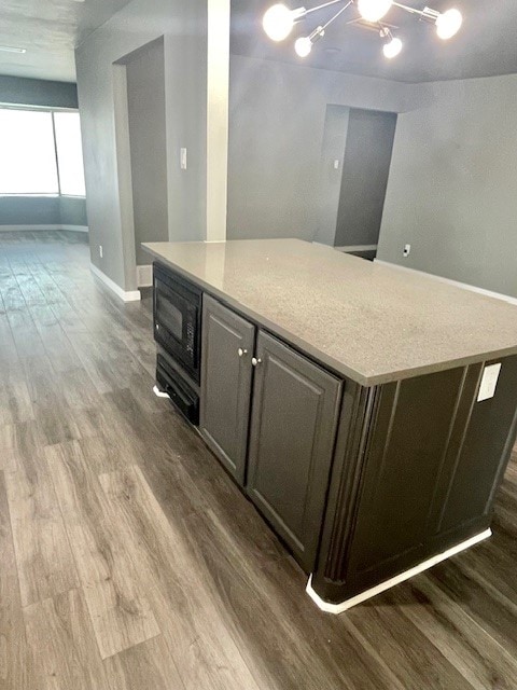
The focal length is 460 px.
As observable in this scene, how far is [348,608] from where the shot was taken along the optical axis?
5.02ft

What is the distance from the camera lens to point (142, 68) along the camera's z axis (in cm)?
434

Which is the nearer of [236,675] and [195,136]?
[236,675]

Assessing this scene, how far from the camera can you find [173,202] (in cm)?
324

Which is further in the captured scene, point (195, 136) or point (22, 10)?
point (22, 10)

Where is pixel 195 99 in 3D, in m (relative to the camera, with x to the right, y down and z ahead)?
(-0.37, -1.45, 2.72)

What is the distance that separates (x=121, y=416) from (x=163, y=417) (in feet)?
0.78

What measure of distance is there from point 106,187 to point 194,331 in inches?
127

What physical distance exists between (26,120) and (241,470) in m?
8.40

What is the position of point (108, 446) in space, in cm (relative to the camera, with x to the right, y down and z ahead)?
(-76, 52, 233)

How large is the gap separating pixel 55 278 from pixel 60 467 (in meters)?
3.70

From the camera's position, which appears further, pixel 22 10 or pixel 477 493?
pixel 22 10

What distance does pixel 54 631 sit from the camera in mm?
1411

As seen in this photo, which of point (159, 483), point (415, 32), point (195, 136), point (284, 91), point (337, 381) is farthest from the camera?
point (284, 91)

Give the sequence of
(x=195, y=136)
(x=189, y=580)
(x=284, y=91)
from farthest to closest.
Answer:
(x=284, y=91), (x=195, y=136), (x=189, y=580)

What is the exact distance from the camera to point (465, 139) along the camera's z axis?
539cm

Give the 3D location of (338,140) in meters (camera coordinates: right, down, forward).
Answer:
(1.22, -3.10, 6.98)

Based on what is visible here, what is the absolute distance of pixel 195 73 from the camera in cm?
268

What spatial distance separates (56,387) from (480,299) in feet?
8.04

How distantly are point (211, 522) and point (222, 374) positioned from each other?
0.60 meters

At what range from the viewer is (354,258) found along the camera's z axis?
2.48 meters

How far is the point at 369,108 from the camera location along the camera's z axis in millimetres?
5699

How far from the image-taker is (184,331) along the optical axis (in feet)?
7.33
